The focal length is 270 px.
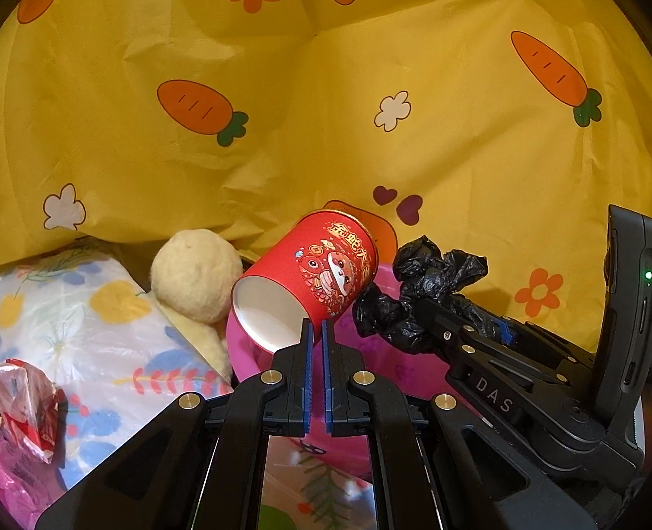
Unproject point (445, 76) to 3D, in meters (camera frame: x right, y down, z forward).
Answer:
(0.172, -0.265, 0.274)

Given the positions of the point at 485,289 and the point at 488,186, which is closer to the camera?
the point at 488,186

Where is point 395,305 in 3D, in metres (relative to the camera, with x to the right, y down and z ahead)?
(0.047, 0.027, 0.169)

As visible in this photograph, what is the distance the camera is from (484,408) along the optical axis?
80 millimetres

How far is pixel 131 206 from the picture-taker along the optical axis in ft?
0.955

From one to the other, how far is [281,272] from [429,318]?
9.5 centimetres

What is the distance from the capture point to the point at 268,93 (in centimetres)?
37.5

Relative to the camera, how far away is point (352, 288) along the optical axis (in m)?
0.148

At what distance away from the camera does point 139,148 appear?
286mm

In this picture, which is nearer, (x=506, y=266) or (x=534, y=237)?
(x=534, y=237)

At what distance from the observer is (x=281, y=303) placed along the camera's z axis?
128 millimetres

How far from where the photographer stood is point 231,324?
18.8 cm

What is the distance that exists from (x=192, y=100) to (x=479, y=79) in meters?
0.424

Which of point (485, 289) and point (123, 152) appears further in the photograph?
point (485, 289)

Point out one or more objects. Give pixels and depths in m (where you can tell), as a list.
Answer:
- floral cushion (87, 333)
- pink basin (252, 354): 0.167 m
- beige plush ball (195, 276): 0.309 m
- black bag (424, 285): 0.170 m
- red paper cup (312, 272): 0.132 m
- crumpled red-and-white wrapper (23, 402)

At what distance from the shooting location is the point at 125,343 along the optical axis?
0.198 meters

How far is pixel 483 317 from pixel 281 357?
0.137 meters

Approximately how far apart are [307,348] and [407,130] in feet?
1.125
